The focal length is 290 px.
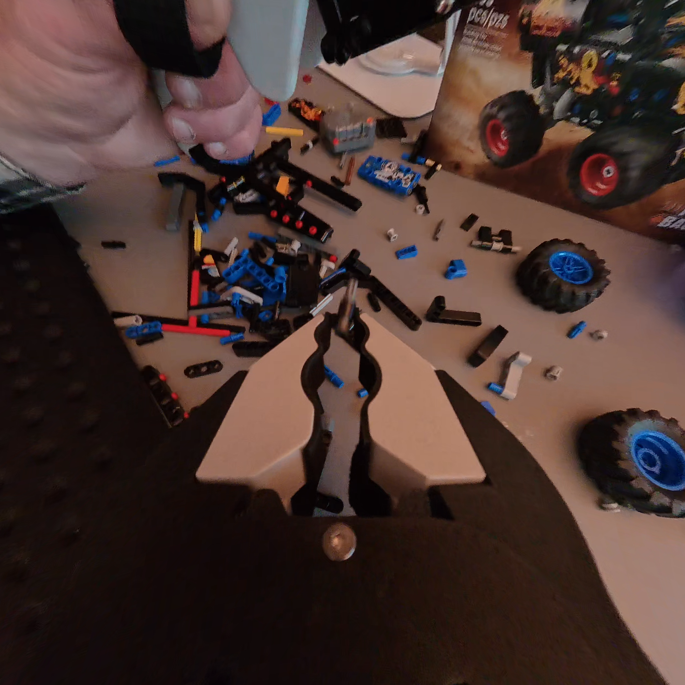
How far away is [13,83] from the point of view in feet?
0.395

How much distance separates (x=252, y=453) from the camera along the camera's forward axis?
0.068 metres

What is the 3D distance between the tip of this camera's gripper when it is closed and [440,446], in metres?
0.095

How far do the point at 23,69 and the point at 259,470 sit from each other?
183 mm

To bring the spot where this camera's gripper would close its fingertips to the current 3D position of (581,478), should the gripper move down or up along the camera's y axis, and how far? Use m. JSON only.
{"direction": "down", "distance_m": 0.096}

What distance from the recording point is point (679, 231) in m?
0.244

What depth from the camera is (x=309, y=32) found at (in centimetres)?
11.9

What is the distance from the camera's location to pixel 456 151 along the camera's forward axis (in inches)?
10.71

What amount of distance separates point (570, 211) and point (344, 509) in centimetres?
32.2

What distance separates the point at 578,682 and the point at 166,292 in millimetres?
256

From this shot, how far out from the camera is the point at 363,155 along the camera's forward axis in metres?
0.298

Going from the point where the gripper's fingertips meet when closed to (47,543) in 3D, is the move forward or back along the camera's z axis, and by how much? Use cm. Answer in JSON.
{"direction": "back", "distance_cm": 2.1}

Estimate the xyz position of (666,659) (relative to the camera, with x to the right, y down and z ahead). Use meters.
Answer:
(0.155, 0.152, 0.138)

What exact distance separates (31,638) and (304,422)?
0.529ft

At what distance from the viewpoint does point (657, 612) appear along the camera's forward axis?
14.5cm

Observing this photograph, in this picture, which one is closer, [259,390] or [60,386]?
[259,390]

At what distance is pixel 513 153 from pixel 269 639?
337 millimetres

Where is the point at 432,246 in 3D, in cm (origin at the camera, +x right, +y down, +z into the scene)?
(7.8, -8.3, 24.7)

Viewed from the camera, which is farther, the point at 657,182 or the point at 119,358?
the point at 657,182

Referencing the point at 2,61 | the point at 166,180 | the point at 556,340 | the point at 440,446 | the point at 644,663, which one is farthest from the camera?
the point at 166,180

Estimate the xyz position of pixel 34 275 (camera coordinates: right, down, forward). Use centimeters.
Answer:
(-20.6, -4.4, 19.2)

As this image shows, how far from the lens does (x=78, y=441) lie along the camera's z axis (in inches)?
5.91

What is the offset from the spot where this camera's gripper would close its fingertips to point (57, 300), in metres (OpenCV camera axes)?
(-0.184, -0.012, 0.033)

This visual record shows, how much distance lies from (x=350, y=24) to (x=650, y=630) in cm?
29.8

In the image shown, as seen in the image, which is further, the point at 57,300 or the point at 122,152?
the point at 57,300

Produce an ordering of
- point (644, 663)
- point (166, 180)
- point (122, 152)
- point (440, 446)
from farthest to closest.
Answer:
point (166, 180) → point (122, 152) → point (440, 446) → point (644, 663)

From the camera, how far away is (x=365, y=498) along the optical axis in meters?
0.163
